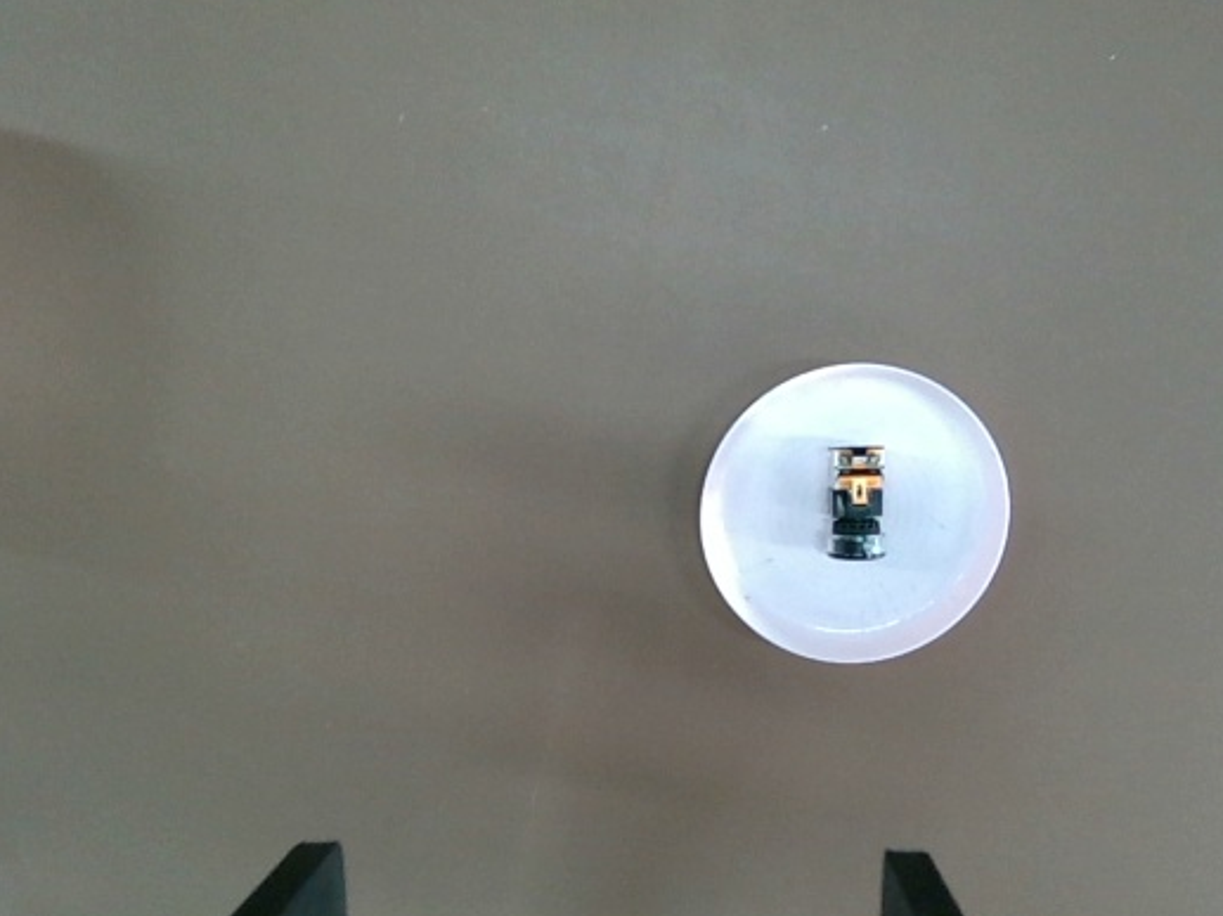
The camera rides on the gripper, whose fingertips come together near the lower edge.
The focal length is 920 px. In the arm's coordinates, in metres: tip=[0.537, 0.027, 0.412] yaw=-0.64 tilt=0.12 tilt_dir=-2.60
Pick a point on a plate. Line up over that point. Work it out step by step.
Plate: pixel (822, 607)
Where the gripper would land: (690, 481)
Offset right in the picture ≈ 0.083 m
Offset up in the picture ≈ -0.080 m
Picture right, in the arm's axes = (cos(yaw), sin(yaw)) = (cos(-0.64), sin(-0.64)) = (0.802, -0.597)
Picture up, in the arm's axes = (-sin(yaw), cos(yaw)) = (0.597, 0.802)
Move = offset right * picture right + offset up * picture up = 0.083 * (0.802, -0.597) + (-0.080) * (0.597, 0.802) = (0.019, -0.114) m
Target = tip + move = (0.537, 0.027) + (0.019, -0.114) = (0.556, -0.087) m
Length of the move = sqrt(0.019^2 + (-0.114)^2) = 0.116 m
Lined up before the move (within 0.02 m)? 0.116 >= 0.02, so no
